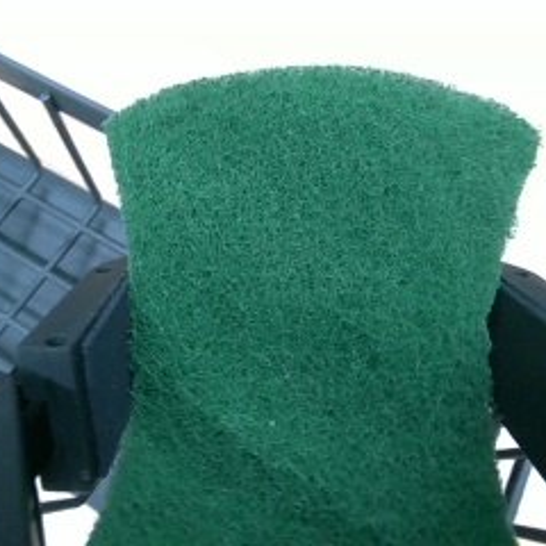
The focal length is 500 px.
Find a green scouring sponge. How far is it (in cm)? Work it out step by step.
Location: (321, 180)
Opposite edges: (134, 302), (486, 313)
Size in pixels = √((486 − 134)² + (313 − 302)²) = 352 px
True size ≈ 6.0 cm
Distance = focal length × true size / size in pixels = 500 × 6.0 / 352 = 8.5 cm
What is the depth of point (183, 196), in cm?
8.3
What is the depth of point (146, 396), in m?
0.084
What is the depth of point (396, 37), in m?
0.272
